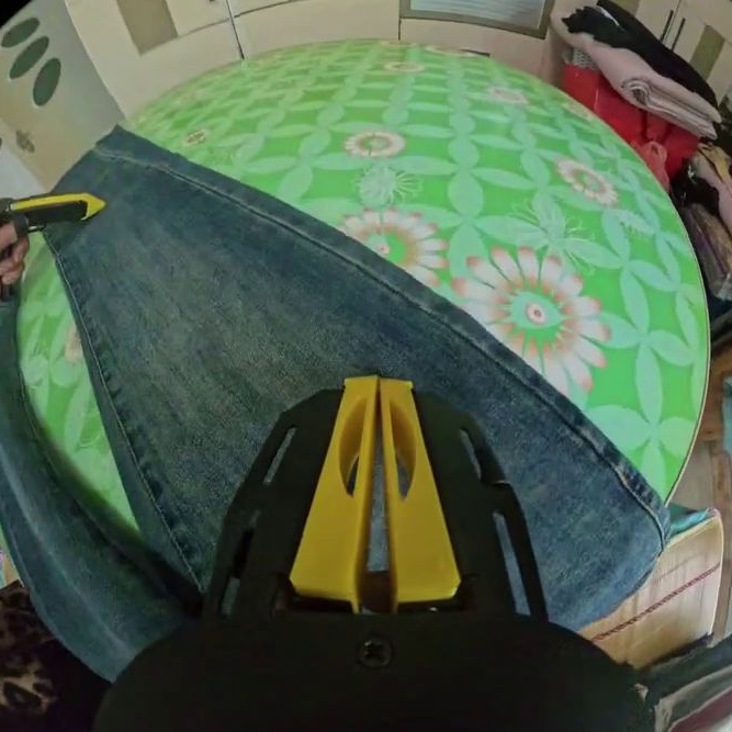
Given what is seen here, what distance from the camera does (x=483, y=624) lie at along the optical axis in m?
0.04

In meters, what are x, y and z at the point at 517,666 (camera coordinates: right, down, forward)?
(0.026, 0.050, 0.031)

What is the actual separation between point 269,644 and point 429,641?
1.13 inches

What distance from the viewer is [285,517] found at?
0.07m

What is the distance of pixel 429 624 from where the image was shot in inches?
1.58

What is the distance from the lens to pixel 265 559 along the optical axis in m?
0.06

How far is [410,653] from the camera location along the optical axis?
3.6cm

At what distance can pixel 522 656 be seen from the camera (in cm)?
3.2

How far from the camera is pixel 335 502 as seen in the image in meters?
0.07

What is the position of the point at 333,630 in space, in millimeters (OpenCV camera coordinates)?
(-7, 45, 40)

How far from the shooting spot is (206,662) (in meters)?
0.03

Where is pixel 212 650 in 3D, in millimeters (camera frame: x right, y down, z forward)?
(-29, 49, 36)

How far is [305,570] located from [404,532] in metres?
0.03

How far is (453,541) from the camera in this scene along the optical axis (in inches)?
2.43
